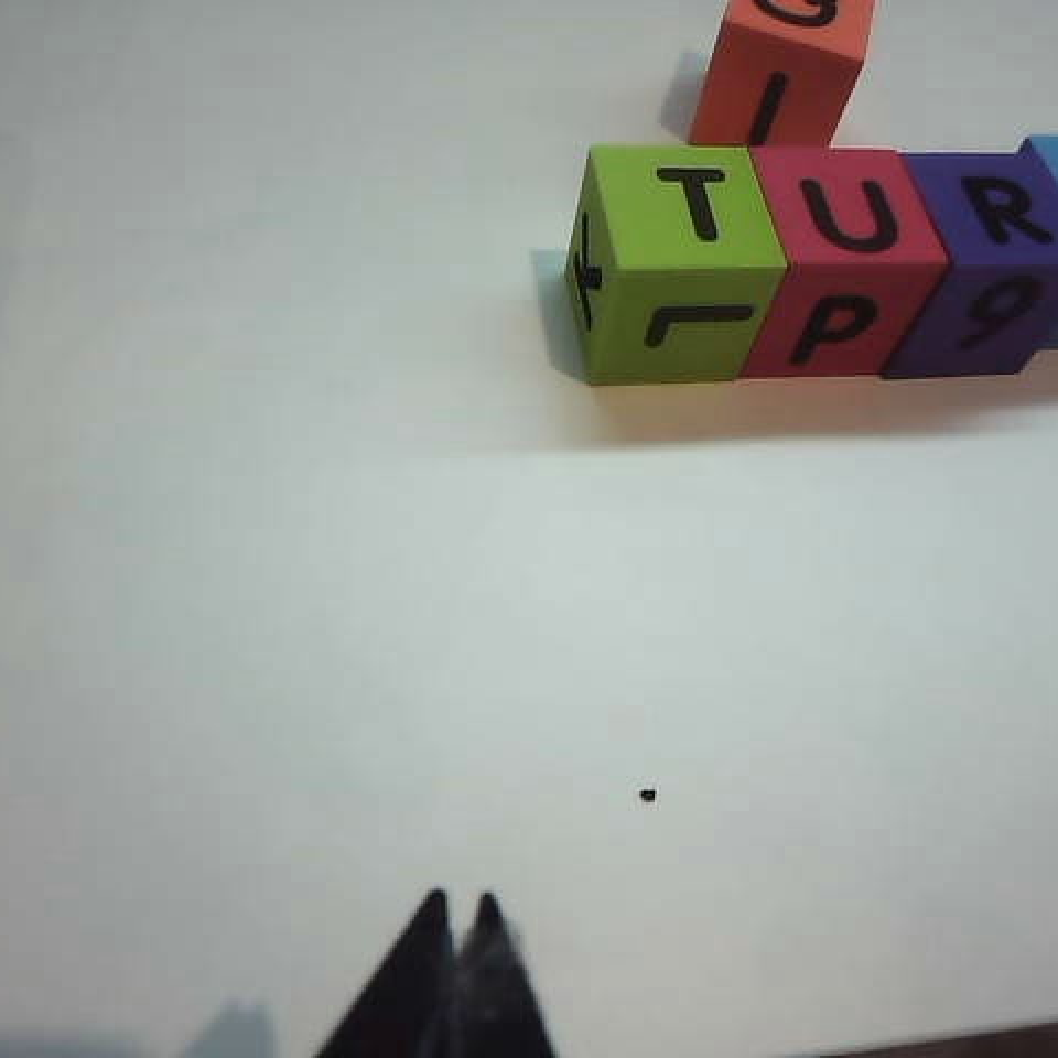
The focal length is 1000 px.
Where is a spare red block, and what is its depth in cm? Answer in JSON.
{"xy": [781, 67], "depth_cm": 35.2}
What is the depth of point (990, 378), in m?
0.34
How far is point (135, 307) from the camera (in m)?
0.31
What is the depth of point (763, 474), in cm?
30.7
